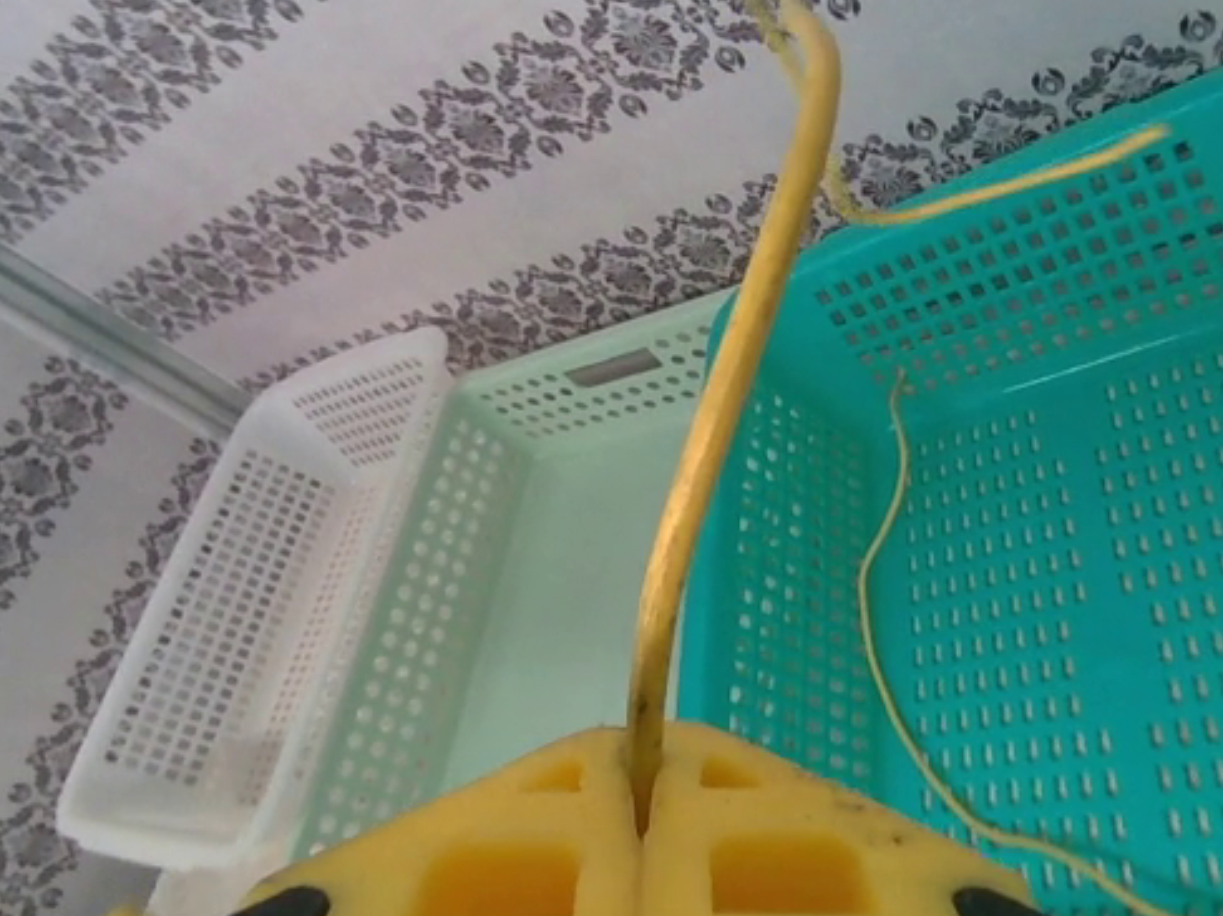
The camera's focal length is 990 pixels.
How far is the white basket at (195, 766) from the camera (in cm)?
65.2
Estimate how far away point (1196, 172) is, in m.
0.382
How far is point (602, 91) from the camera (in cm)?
49.2
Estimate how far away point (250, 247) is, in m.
0.681
